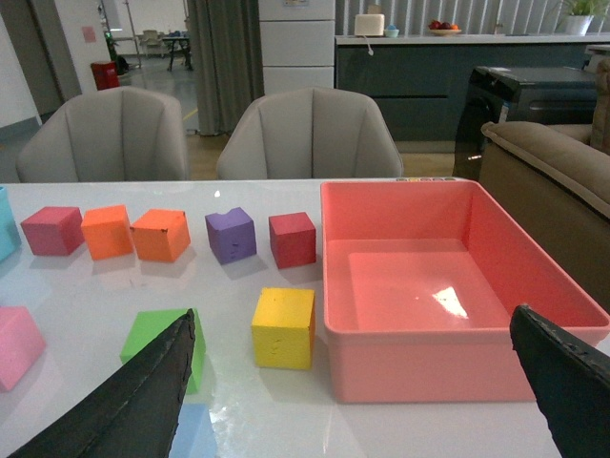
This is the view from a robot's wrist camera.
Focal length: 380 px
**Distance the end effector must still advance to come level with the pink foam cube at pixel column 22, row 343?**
21.1 centimetres forward.

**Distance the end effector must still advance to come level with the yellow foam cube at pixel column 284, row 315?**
22.0 centimetres forward.

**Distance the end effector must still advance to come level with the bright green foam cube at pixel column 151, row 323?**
20.8 centimetres forward.

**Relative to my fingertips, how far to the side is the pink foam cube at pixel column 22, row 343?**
Something like 31.0 centimetres to the left.

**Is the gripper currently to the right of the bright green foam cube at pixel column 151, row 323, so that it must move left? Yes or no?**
Yes

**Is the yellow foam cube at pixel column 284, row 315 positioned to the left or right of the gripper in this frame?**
Left.

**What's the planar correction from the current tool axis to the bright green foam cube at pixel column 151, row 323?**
Move 16.5 centimetres to the left and 20.0 centimetres down.

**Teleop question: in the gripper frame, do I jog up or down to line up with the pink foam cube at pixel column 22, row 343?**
In the gripper frame, the vertical direction toward the pink foam cube at pixel column 22, row 343 is down.

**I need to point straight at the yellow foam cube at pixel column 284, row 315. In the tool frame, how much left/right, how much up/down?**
To center the yellow foam cube at pixel column 284, row 315 on the tool axis, the gripper moves 3.0 centimetres to the left and 19.8 centimetres down.

